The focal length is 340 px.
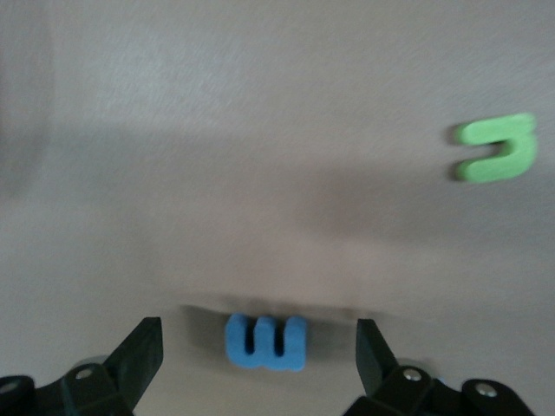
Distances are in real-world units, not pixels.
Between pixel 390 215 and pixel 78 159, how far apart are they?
0.14 m

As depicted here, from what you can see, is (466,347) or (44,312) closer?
(466,347)

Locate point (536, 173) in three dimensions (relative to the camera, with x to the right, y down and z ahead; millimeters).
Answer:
(99, -15, 129)

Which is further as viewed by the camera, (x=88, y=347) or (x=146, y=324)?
(x=88, y=347)

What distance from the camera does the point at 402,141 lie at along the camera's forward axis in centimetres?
13.3

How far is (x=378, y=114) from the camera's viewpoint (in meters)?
0.13

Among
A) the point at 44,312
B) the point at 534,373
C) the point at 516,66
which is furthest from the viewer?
the point at 44,312

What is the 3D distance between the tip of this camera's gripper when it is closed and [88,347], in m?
0.09

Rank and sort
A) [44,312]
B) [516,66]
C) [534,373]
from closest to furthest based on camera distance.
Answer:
[516,66] < [534,373] < [44,312]

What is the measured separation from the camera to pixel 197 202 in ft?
0.49

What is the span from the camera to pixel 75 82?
144 millimetres

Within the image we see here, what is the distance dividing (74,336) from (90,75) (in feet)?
0.43

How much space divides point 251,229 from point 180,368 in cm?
8.5

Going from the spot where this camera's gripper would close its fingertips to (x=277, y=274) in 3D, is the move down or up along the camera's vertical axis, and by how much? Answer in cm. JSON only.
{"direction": "up", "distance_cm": 3.4}

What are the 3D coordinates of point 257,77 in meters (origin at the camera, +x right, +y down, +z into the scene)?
(-0.009, -0.054, 0.134)

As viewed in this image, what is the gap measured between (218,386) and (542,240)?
161 mm

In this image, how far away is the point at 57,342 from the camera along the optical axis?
0.18 meters

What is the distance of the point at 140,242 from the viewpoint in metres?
0.16

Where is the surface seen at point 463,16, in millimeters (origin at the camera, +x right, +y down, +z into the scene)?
(66, -71, 121)

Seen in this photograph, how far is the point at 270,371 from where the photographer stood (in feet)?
0.54

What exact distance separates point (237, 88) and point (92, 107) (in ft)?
0.21

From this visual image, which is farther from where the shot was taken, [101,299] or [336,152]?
[101,299]

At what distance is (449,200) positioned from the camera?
135 mm

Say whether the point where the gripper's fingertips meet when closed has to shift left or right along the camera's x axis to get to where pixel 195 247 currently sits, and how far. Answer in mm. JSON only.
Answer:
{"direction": "left", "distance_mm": 28}

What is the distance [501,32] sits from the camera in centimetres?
12.0

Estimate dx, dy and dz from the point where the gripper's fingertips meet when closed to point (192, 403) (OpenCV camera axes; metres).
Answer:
(-0.035, 0.038, 0.010)

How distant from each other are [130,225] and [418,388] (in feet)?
0.43
